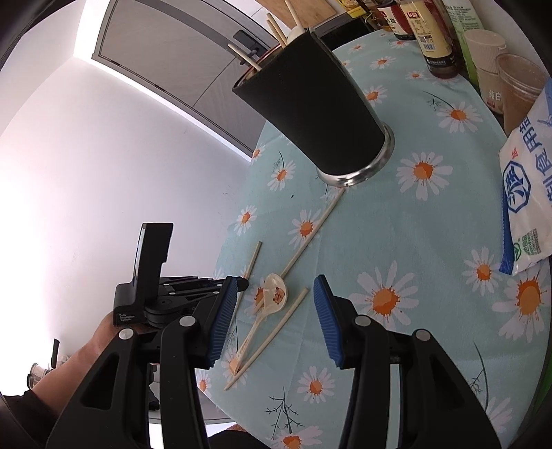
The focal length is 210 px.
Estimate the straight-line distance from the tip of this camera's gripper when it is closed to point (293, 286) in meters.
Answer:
0.114

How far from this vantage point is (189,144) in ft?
4.841

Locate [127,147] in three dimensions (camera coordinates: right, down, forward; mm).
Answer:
(-1013, -567, 1132)

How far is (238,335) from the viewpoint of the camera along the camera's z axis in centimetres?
26.4

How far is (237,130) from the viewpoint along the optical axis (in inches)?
60.80

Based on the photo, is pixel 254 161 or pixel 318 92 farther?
pixel 254 161

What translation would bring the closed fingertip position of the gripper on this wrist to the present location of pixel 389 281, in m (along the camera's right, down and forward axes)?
(0.099, 0.008, 0.031)

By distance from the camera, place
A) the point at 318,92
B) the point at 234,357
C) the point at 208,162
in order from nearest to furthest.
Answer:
the point at 318,92 < the point at 234,357 < the point at 208,162

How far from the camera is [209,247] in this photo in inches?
60.55

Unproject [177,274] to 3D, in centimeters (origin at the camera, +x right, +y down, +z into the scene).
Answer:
(-66.6, 30.9, 134.9)

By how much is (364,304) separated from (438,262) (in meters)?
0.076

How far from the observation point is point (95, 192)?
0.974 m

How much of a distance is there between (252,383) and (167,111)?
1.788 metres

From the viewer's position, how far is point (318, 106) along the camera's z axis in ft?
0.542

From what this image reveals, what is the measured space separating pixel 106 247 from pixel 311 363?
1.370m

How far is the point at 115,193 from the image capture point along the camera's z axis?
107.9 centimetres

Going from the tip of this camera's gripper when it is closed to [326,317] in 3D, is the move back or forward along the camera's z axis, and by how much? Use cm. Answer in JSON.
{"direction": "back", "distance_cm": 4.0}

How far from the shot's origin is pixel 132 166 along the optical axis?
45.84 inches

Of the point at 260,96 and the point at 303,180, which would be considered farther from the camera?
the point at 303,180

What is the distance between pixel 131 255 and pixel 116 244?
13.0cm

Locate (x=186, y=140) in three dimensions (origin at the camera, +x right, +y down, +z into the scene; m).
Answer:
(-0.686, -0.698, 1.458)

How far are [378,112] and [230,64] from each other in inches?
48.09

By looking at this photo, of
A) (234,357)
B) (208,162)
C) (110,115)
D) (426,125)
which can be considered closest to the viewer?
(426,125)

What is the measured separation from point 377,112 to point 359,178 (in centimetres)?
12.6

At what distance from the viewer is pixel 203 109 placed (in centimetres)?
138.0

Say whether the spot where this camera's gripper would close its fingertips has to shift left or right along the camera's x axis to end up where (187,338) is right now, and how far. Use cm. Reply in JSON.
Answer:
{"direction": "left", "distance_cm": 3.3}
